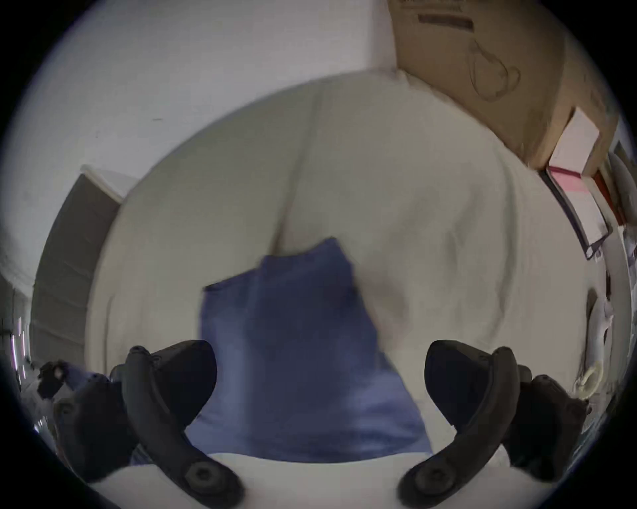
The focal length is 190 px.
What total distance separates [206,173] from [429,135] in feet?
1.332

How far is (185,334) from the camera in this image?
0.177m

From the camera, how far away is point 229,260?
20.1 centimetres

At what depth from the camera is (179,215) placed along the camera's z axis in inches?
11.19

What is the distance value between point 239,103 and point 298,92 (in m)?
0.271

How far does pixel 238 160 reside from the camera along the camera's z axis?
0.297 metres

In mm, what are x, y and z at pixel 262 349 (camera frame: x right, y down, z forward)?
(-50, 84, 149)

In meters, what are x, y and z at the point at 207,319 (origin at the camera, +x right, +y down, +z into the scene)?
(-0.122, 0.071, 0.176)

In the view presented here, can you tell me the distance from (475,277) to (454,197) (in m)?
0.090

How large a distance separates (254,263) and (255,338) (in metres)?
0.076

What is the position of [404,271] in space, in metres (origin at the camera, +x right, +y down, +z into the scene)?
(0.072, 0.014, 0.149)

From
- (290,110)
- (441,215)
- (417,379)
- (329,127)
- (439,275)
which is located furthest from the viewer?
(290,110)

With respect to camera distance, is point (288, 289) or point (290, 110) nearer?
point (288, 289)

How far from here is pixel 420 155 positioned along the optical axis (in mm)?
198

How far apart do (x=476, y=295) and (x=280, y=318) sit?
17.2 centimetres

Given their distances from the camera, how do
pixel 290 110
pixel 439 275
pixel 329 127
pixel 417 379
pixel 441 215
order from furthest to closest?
pixel 290 110, pixel 329 127, pixel 441 215, pixel 439 275, pixel 417 379

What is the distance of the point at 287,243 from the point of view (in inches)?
7.45

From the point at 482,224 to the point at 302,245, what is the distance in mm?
189

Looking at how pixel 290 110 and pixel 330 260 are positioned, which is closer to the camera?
pixel 330 260

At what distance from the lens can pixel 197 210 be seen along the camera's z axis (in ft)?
0.877

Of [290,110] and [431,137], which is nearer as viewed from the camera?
[431,137]

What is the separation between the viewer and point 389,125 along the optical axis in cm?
23.8

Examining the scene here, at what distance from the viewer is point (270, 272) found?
7.05 inches
